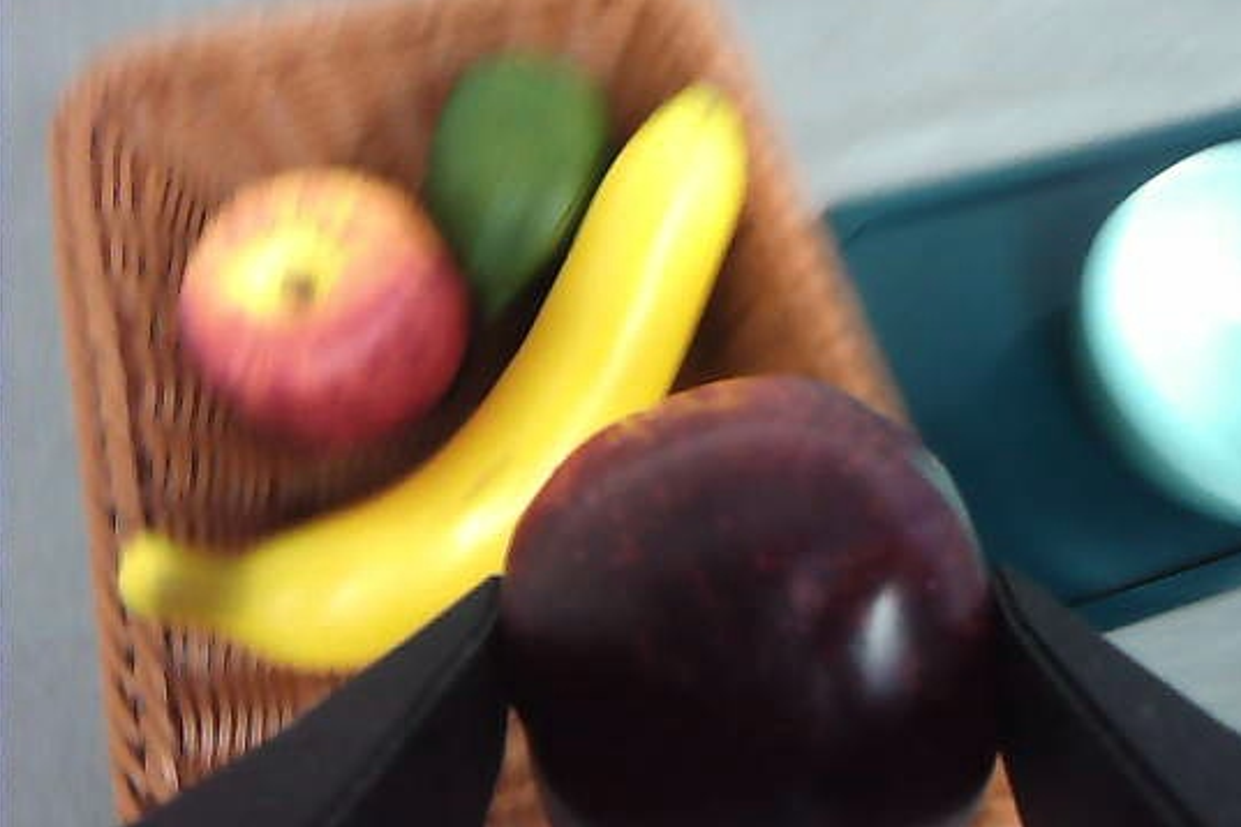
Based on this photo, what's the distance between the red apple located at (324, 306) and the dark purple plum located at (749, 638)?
20.4 centimeters
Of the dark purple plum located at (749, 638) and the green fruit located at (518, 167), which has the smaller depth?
the dark purple plum
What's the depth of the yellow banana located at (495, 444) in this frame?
27.8 centimeters
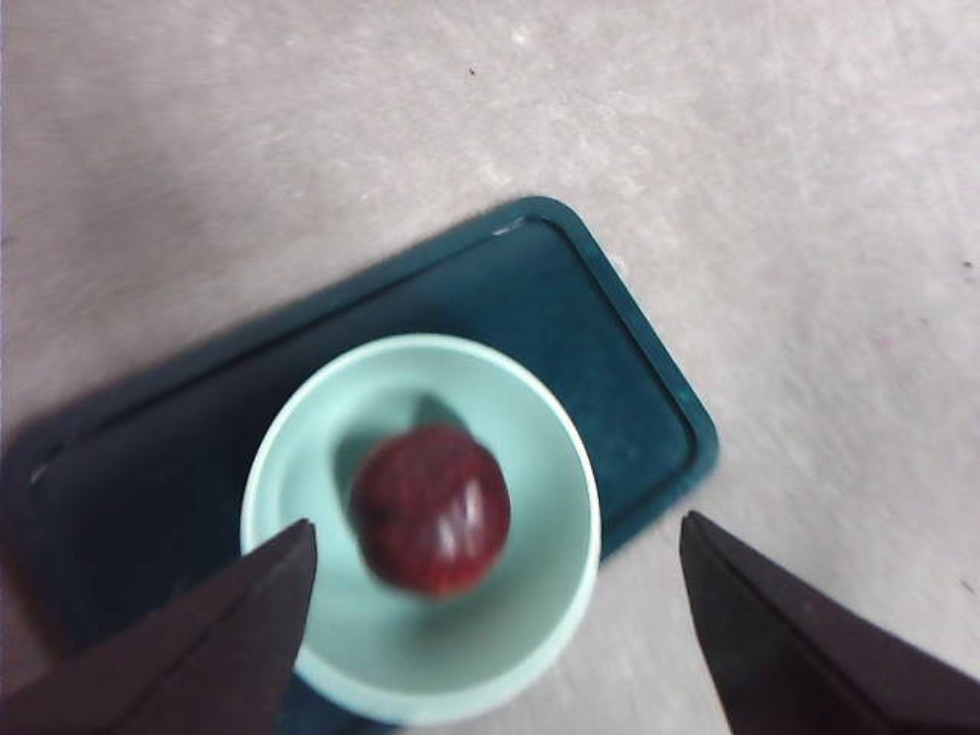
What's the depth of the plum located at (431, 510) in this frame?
23.7 centimeters
